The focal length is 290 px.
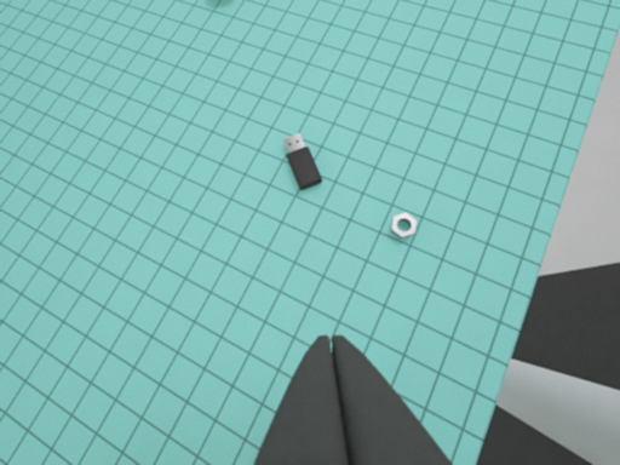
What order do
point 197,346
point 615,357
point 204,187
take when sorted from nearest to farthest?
1. point 197,346
2. point 204,187
3. point 615,357

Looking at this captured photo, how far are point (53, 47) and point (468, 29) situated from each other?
33.3 centimetres

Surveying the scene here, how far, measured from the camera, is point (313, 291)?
0.17 metres

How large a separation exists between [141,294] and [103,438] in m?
0.08

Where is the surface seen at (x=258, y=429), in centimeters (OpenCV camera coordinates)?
(-2.8, 10.6, 15.8)

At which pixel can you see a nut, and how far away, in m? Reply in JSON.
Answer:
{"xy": [407, 220], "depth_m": 0.174}

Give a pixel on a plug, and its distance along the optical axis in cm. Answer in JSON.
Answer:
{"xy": [302, 162], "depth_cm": 18.7}

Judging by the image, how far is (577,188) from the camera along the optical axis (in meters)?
1.08

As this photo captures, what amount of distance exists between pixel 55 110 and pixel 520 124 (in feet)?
1.11

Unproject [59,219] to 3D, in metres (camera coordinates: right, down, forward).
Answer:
(-0.175, -0.009, 0.204)

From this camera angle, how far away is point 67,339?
18.1 centimetres

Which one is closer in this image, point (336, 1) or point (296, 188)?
point (296, 188)

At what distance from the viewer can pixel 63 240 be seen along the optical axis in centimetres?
20.0

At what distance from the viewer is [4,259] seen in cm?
20.1

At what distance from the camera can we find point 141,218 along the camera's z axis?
19.8cm

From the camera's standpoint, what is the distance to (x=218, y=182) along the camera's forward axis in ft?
0.65

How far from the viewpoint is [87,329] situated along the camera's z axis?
0.18 meters

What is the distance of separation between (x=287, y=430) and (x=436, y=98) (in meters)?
0.21

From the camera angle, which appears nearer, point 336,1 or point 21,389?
point 21,389
